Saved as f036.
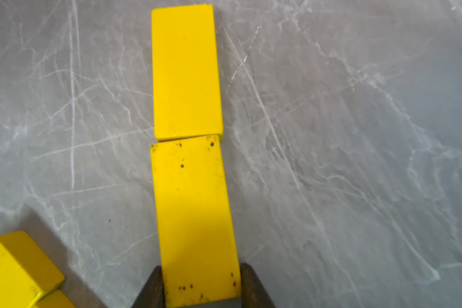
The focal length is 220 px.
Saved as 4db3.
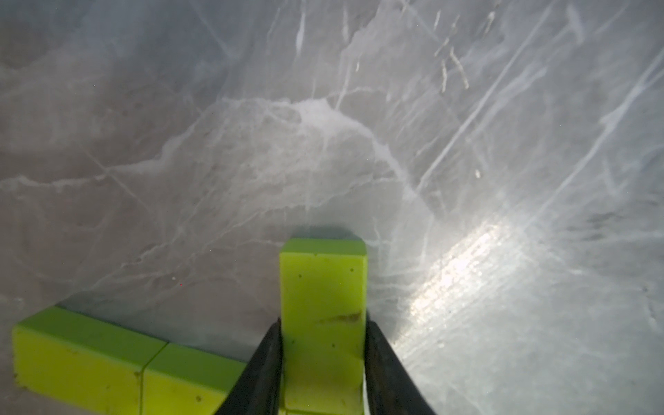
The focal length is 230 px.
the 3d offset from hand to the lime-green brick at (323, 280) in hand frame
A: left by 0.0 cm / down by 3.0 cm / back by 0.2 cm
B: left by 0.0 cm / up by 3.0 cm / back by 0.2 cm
B
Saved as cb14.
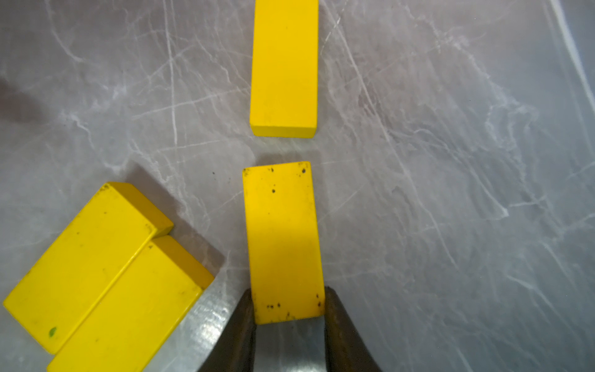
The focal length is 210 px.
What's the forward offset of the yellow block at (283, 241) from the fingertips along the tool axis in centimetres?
0.5 cm
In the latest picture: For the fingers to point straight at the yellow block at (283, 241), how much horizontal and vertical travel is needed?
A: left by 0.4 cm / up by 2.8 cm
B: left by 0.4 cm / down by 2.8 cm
A
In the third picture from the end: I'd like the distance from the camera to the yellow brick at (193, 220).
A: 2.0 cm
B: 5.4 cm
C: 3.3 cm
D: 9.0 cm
D
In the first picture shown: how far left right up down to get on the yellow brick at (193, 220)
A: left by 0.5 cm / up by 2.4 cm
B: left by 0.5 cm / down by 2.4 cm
A
